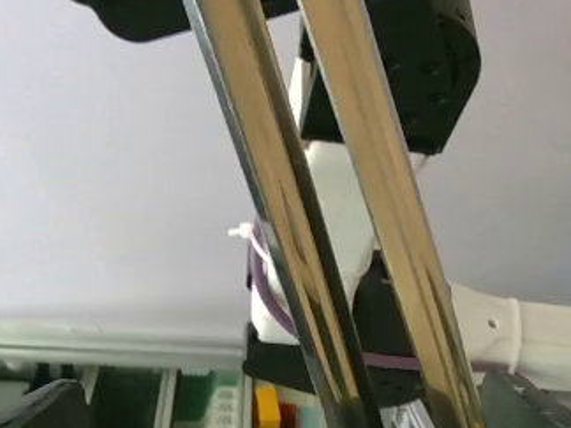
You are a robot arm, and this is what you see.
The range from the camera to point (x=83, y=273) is 786 mm.
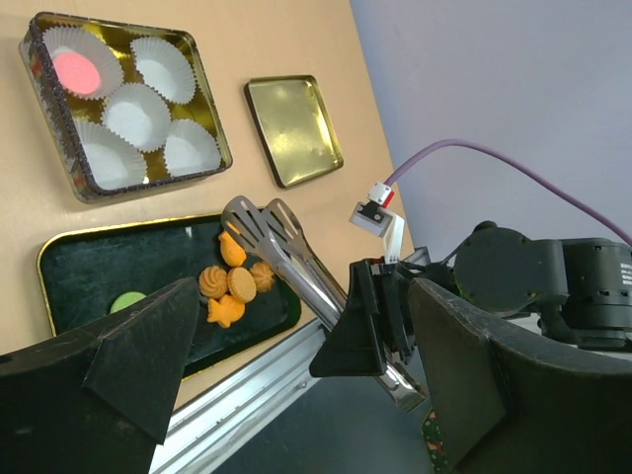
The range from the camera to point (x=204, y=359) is 467 mm.
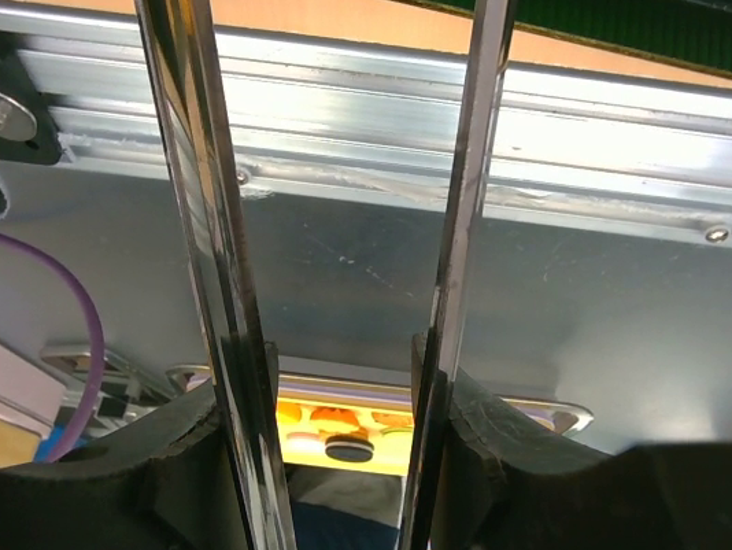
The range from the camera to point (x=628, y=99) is 213 mm.
